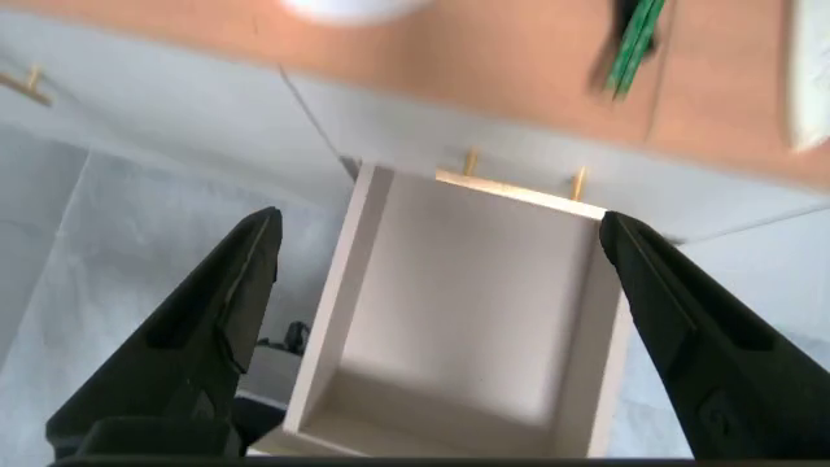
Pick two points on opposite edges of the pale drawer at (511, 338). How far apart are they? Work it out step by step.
Physical size: about 36.9 cm
Edges: (319, 306), (624, 357)
Size in the image = sqrt((624 - 319)^2 + (357 - 306)^2) = 309 px
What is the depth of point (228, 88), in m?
0.40
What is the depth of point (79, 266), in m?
1.12
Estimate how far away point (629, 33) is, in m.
0.27
